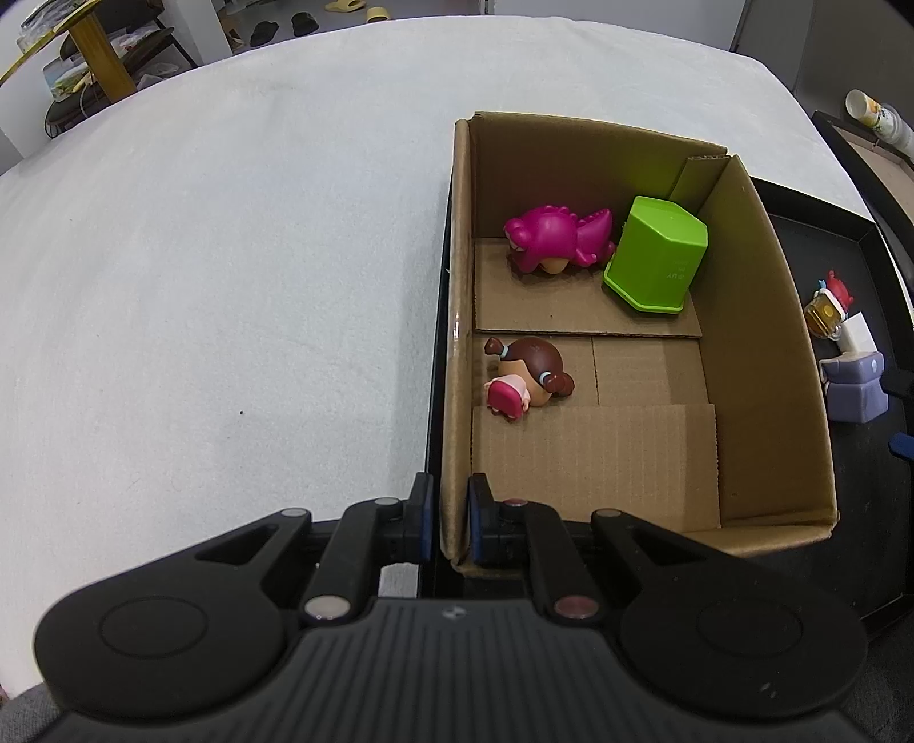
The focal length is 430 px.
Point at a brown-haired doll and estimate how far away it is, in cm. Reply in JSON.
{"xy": [531, 375], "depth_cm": 19.2}
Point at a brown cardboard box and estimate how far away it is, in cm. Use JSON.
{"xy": [693, 424], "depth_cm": 19.4}
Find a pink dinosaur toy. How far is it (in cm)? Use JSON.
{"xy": [550, 238], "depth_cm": 20.6}
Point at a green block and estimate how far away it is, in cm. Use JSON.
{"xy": [661, 248], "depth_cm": 18.2}
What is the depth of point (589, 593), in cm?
6.3
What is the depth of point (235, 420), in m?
0.225
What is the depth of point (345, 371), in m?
0.231
